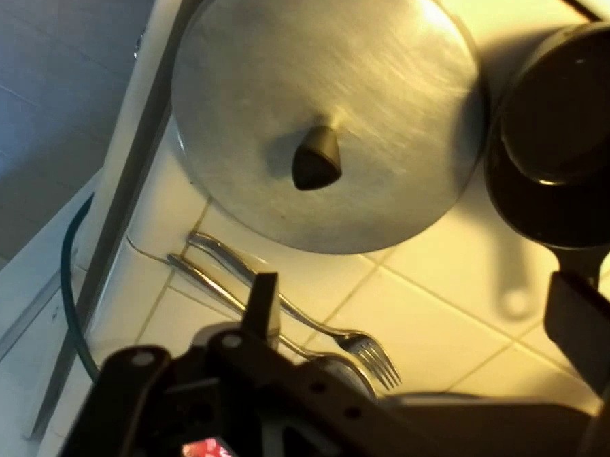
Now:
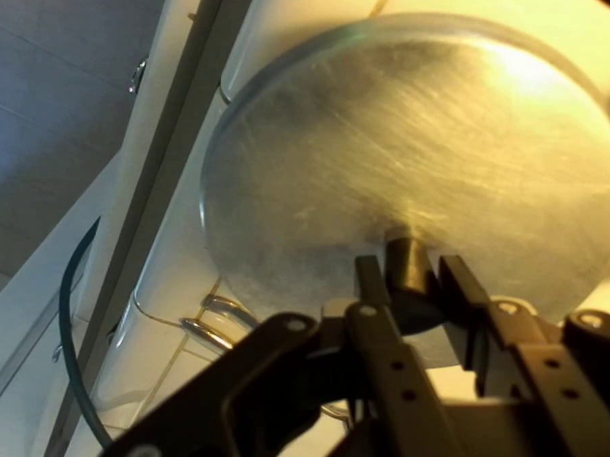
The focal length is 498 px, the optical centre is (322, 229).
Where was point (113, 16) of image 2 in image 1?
[130, 13]
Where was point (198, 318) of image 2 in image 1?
[183, 254]
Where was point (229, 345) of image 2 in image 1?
[210, 281]
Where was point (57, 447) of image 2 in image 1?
[52, 401]
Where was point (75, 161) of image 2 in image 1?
[86, 152]
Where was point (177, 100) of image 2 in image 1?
[174, 55]
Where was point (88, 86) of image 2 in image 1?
[101, 79]
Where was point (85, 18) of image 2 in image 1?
[102, 14]
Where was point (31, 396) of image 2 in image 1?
[30, 361]
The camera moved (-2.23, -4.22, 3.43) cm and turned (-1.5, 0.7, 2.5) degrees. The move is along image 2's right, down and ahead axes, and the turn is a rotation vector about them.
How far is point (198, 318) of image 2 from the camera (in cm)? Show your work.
In image 1: (183, 254)
Lens distortion: small
Corrected for the turn = (183, 254) rotated by (1.5, -0.7, -2.5) degrees = (178, 247)
Parallax in y = 247 − 318 = -71 px
Pixels from centre = 247 − 229 = 18 px
Depth = (focal length × move down − pixels from centre × move ahead) ÷ parallax = (498 × (-4.22) − 18 × 3.43) ÷ (-71) = (-2101.56 − 61.74) ÷ (-71) = -2163.3 ÷ (-71) = 30.5 cm
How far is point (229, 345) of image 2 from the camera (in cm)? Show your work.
In image 1: (210, 281)
Lens distortion: small
Corrected for the turn = (210, 281) rotated by (1.5, -0.7, -2.5) degrees = (206, 273)
Parallax in y = 273 − 345 = -72 px
Pixels from centre = 273 − 229 = 44 px
Depth = (focal length × move down − pixels from centre × move ahead) ÷ parallax = (498 × (-4.22) − 44 × 3.43) ÷ (-72) = (-2101.56 − 150.92) ÷ (-72) = -2252.48 ÷ (-72) = 31.3 cm
